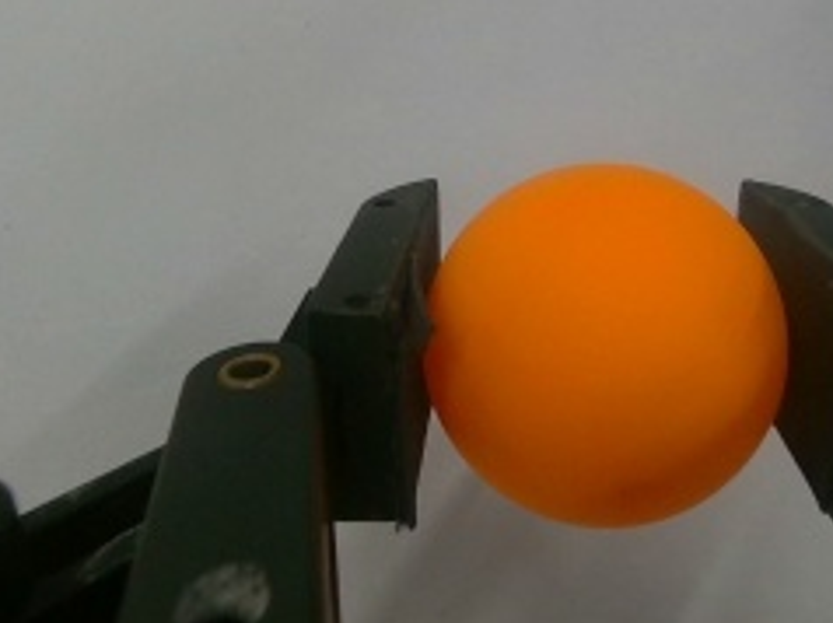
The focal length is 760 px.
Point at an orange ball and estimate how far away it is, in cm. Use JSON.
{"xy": [607, 362], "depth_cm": 8.0}
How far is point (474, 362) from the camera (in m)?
0.085
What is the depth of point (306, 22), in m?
0.175
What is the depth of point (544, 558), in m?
0.122
